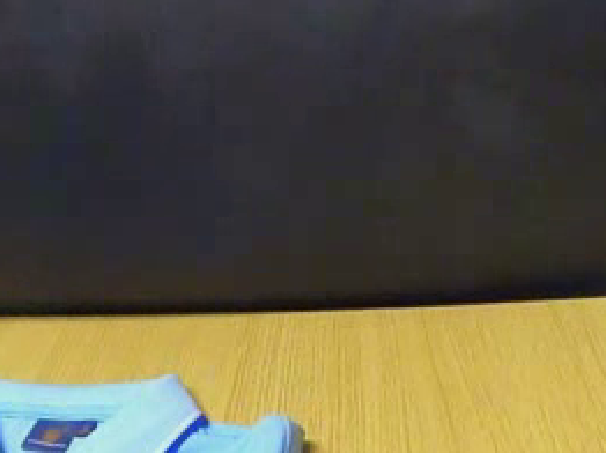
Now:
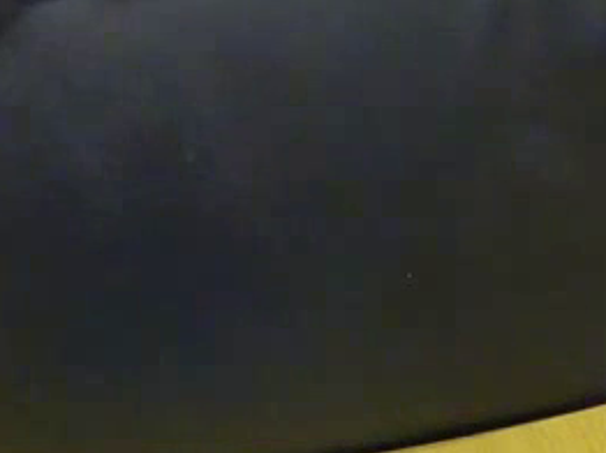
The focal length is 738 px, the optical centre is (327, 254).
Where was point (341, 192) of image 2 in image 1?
[256, 90]
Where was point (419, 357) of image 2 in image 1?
[295, 235]
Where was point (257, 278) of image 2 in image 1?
[178, 148]
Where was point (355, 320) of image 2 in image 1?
[248, 195]
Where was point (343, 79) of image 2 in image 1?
[275, 4]
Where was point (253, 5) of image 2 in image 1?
out of view
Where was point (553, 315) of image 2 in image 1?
[410, 219]
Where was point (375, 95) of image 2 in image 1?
[298, 20]
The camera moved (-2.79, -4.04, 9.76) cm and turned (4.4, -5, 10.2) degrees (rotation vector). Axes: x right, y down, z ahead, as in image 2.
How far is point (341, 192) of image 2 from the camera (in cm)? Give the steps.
Match in image 1: (256, 90)
Lens distortion: too large to triangulate
Estimated depth ≈ 35.7 cm
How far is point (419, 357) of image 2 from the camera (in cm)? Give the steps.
Match in image 1: (295, 235)
Lens distortion: too large to triangulate
Estimated depth ≈ 40.1 cm
